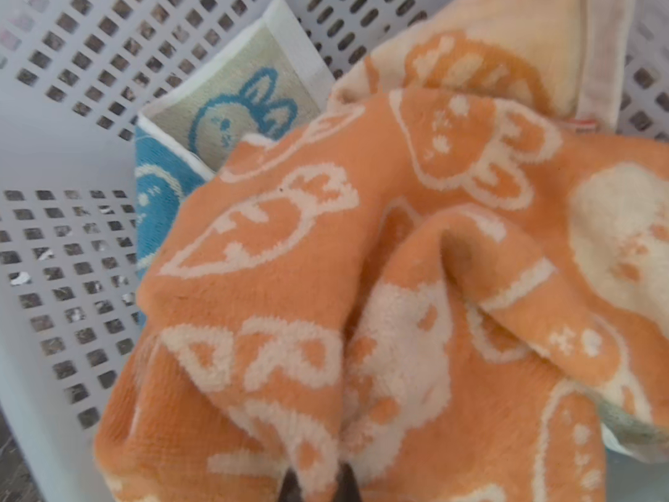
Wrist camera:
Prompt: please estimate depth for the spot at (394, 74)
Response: The depth is 7 in.

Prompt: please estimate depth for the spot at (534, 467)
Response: The depth is 4 in.

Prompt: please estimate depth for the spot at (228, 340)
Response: The depth is 4 in.

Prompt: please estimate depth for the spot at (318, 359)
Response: The depth is 4 in.

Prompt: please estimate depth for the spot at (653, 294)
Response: The depth is 5 in.

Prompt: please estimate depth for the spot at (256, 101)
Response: The depth is 9 in.

